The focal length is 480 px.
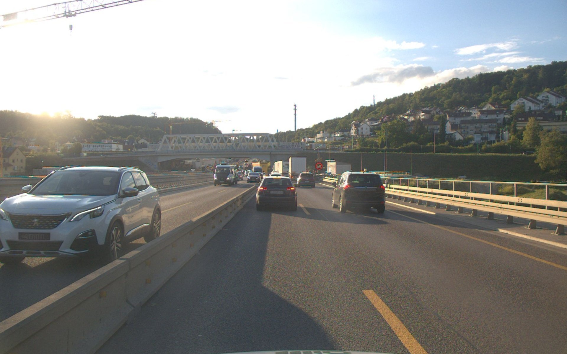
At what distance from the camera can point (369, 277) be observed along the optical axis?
23.6ft

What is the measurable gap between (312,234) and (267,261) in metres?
3.95

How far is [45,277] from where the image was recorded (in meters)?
6.95

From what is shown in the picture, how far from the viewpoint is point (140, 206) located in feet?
30.4

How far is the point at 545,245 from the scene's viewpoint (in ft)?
35.2

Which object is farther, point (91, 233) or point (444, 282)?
point (91, 233)

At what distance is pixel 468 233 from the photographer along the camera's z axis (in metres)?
12.8

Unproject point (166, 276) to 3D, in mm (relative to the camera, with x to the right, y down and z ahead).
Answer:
(-1644, 1310, 6415)

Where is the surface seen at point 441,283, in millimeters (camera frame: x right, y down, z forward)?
(2187, 1494, 6794)

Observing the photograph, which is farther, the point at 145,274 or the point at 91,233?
the point at 91,233

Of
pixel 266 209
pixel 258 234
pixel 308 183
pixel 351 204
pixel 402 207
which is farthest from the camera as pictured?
pixel 308 183

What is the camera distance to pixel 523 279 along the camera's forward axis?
7126 mm

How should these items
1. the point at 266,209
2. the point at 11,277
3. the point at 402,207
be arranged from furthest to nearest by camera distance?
the point at 402,207, the point at 266,209, the point at 11,277

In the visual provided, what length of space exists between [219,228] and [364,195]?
25.9 feet

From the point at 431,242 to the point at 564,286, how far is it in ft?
13.8

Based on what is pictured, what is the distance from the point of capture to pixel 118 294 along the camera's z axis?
183 inches

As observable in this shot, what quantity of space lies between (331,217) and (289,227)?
3756 millimetres

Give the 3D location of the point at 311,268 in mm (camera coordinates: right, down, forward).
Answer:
(381, 1467, 7804)

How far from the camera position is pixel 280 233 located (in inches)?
489

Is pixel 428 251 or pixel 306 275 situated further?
pixel 428 251

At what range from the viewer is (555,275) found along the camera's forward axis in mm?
7522

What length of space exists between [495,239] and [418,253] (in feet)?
10.7

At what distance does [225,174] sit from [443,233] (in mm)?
43025
